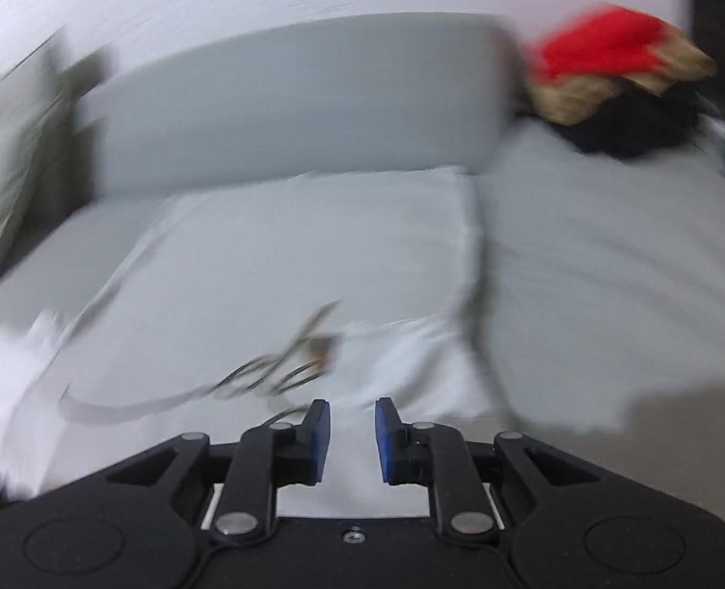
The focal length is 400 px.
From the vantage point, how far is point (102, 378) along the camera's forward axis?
11.69 inches

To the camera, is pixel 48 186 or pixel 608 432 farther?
pixel 48 186

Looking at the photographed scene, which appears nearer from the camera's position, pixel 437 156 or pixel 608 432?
pixel 608 432

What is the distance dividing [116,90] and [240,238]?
0.54m

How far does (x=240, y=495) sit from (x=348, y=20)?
2.146 ft

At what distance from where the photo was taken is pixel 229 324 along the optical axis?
35.4 centimetres

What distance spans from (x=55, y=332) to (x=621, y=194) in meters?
0.63

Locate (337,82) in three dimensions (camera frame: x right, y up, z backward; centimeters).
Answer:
(-3.7, 32.0, -54.5)

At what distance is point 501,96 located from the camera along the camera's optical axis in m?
0.51

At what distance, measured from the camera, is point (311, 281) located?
0.40 meters

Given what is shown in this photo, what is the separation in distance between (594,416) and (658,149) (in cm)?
33.2

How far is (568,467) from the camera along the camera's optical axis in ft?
0.23

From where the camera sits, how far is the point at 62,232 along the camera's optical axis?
2.024 ft

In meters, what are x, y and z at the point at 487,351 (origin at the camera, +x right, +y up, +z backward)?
(0.099, -0.045, -0.305)

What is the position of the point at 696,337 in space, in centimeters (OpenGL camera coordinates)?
(22.2, -2.6, -19.6)

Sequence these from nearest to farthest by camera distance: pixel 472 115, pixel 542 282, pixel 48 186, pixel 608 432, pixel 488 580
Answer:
pixel 488 580 → pixel 608 432 → pixel 542 282 → pixel 472 115 → pixel 48 186

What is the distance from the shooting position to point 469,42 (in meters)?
0.48

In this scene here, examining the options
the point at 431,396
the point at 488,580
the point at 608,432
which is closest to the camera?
the point at 488,580

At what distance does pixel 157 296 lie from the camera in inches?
15.82

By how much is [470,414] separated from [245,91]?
59.4 cm

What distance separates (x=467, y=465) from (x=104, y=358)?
36.0 centimetres

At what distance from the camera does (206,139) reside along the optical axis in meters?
0.63

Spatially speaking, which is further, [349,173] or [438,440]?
[349,173]
